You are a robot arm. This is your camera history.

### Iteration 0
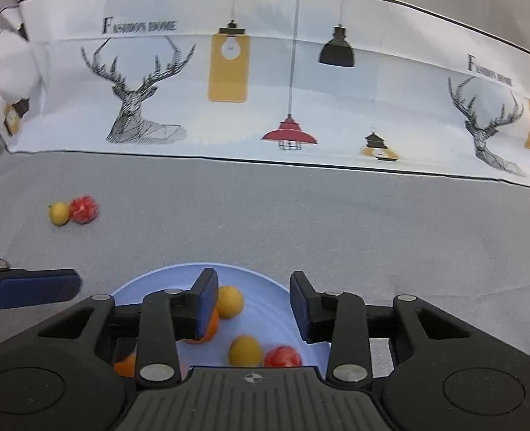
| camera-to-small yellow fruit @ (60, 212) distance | 310 millimeters |

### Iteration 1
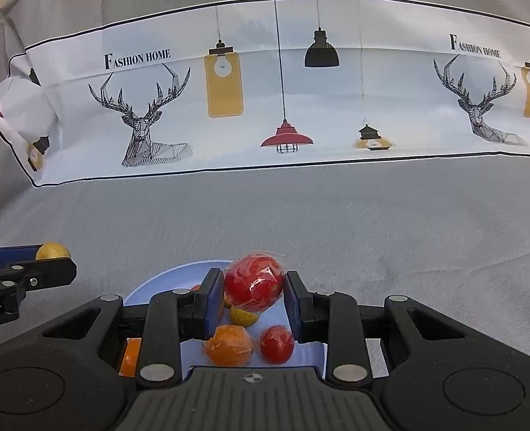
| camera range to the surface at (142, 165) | 501 millimeters |
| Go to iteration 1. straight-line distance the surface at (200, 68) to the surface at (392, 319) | 535 millimeters |
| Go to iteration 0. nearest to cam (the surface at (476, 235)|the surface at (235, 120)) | The surface at (476, 235) |
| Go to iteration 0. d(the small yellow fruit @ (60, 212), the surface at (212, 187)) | 184 millimeters |
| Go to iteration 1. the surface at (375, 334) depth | 91 millimeters |
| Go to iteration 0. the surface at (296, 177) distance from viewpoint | 415 millimeters |
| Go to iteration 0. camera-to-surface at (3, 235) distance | 295 millimeters |
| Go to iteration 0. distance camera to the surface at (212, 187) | 390 millimeters |
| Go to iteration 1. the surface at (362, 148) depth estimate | 485 millimeters |
